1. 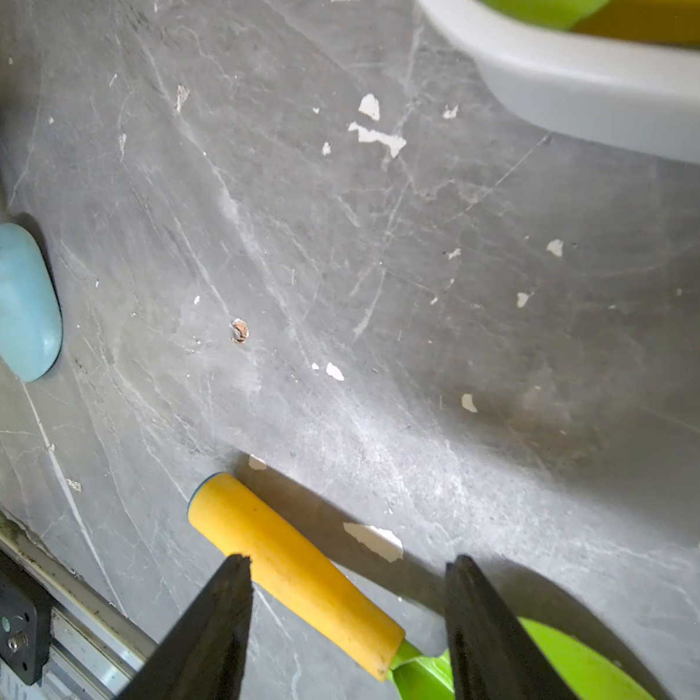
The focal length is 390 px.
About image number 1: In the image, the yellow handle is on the left.
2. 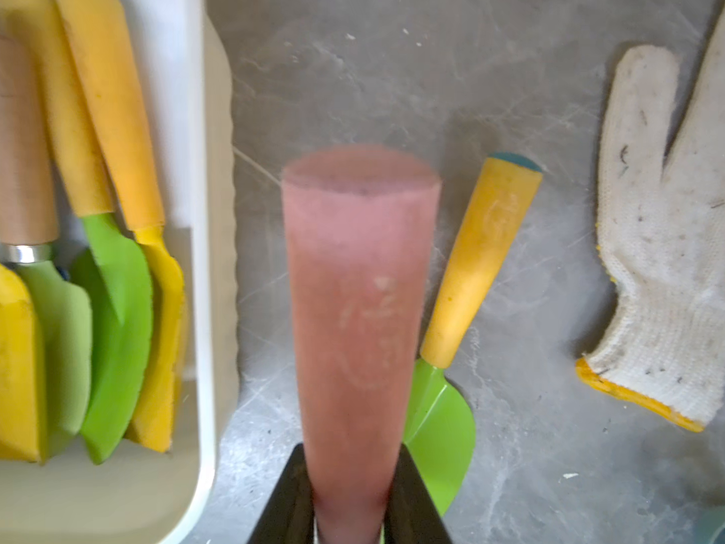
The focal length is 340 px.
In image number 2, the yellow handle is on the right.
